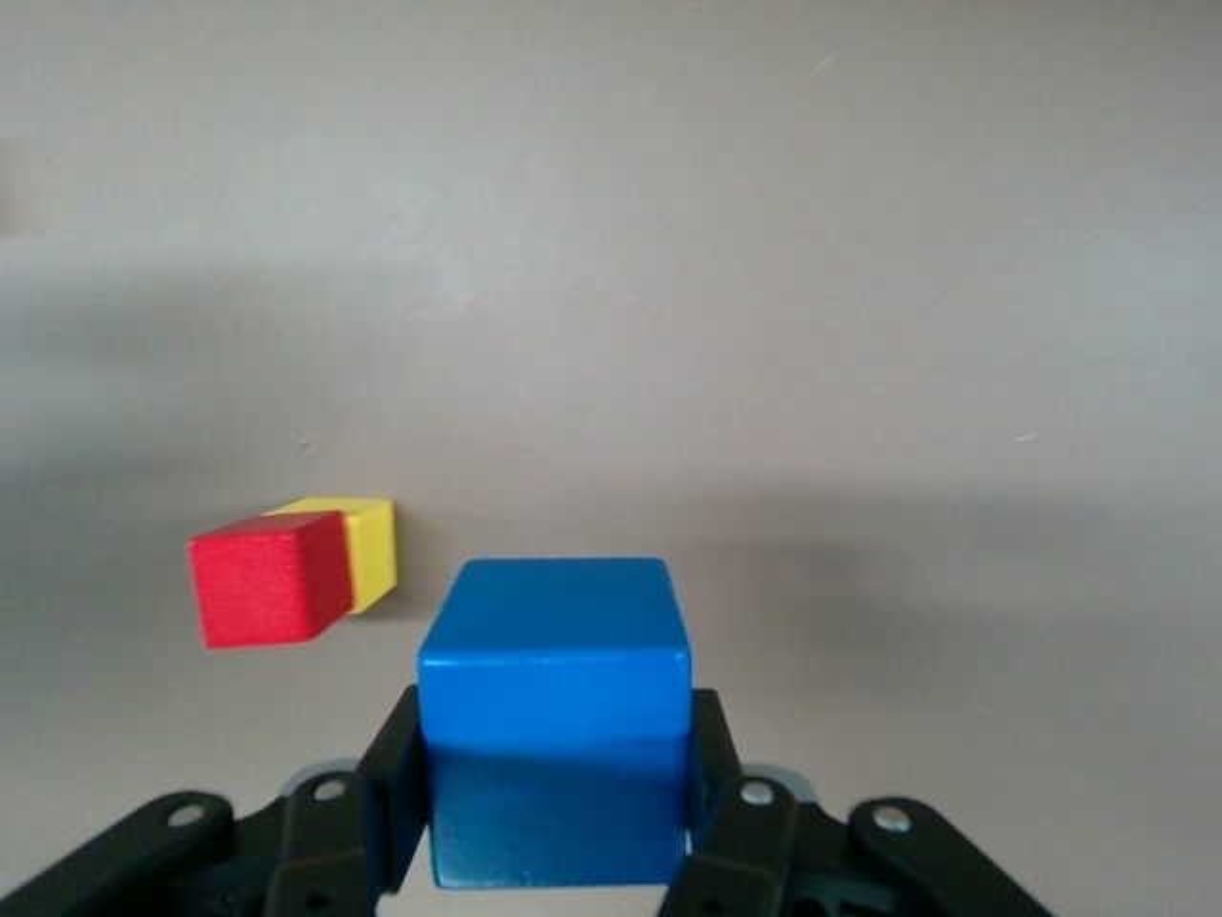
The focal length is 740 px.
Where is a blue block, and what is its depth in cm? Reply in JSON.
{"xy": [554, 717], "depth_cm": 13.4}
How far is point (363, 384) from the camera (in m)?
0.396
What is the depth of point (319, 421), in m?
0.401
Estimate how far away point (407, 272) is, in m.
0.387
